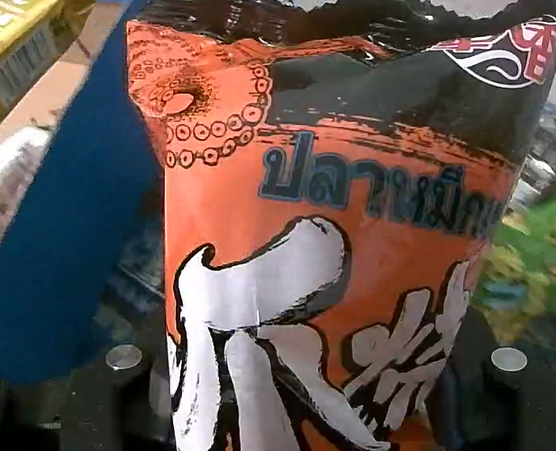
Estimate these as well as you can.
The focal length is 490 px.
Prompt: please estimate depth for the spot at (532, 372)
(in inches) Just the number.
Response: 2.9

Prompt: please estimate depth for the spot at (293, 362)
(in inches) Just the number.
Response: 2.8

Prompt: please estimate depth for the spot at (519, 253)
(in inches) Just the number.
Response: 8.5

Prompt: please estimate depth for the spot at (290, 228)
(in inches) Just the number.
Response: 2.7

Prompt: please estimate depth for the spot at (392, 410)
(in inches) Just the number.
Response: 2.9

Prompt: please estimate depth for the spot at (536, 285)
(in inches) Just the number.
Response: 8.2

